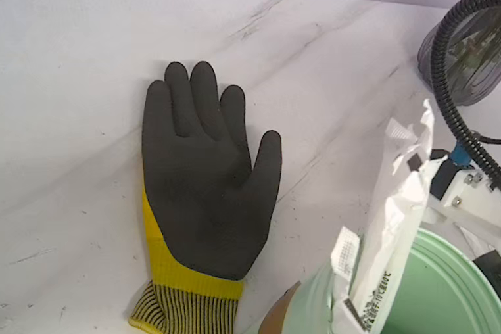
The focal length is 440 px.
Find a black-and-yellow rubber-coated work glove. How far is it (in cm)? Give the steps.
Pixel: (210, 194)
Edge pixels: (143, 204), (272, 212)
Size in pixels = √((272 − 143)² + (212 − 204)²) = 129 px
Actual size ≈ 9.9 cm
Depth = focal length × actual size ÷ size in pixels = 440 × 9.9 ÷ 129 = 33.8 cm
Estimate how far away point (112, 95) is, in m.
0.379
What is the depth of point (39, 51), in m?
0.370
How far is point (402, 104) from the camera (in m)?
0.522
